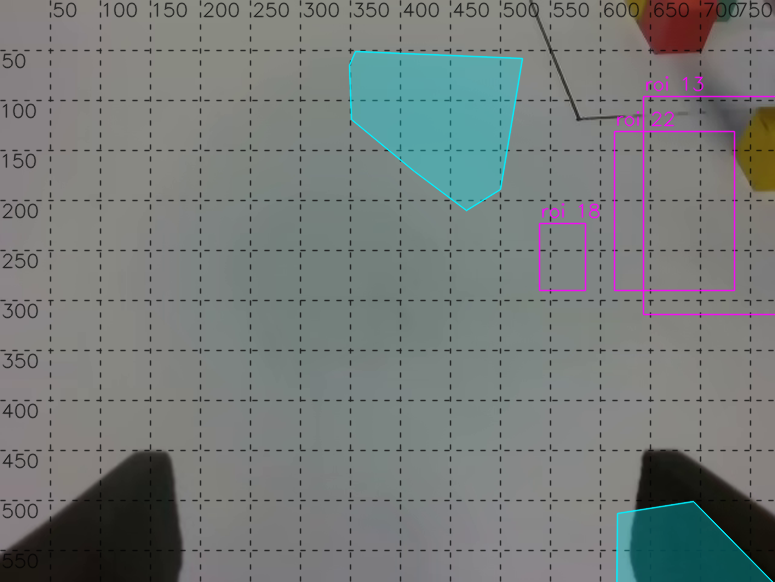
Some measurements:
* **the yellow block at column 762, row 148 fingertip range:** 33.6 cm
